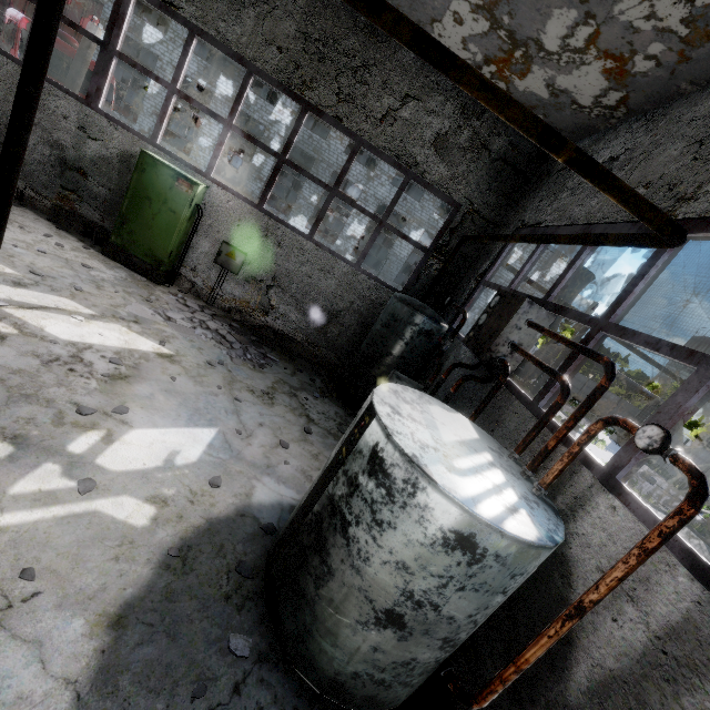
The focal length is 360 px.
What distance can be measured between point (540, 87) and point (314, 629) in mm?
8219

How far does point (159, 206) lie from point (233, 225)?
5.10 feet

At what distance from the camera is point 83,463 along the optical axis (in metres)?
3.57

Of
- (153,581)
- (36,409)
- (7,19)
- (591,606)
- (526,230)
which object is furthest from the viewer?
(7,19)

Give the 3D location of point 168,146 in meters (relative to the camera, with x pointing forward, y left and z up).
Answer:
(28.62, 15.07, 16.77)

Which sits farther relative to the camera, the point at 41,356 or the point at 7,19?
the point at 7,19

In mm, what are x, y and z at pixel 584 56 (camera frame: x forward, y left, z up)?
(4922, -3176, 4145)

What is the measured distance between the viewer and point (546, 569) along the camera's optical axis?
3045mm

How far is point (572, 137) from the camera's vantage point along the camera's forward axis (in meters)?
6.76

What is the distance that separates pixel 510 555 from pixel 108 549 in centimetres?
324

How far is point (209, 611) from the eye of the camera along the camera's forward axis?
119 inches

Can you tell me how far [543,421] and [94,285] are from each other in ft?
25.4

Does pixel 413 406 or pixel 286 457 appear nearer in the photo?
pixel 413 406

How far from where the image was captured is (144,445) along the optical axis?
13.6 feet

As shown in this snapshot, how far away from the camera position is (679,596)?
2.19 meters

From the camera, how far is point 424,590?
2.56 meters

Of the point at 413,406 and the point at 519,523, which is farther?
the point at 413,406

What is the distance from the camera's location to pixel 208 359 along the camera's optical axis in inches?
256

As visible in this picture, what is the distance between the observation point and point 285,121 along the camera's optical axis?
28062mm

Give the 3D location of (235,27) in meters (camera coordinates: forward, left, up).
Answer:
(7.14, 2.40, 6.59)

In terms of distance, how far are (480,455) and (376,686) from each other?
81.4 inches

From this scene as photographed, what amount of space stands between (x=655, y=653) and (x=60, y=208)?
463 inches

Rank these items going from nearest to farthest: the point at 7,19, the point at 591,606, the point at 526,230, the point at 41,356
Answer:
the point at 591,606, the point at 41,356, the point at 526,230, the point at 7,19
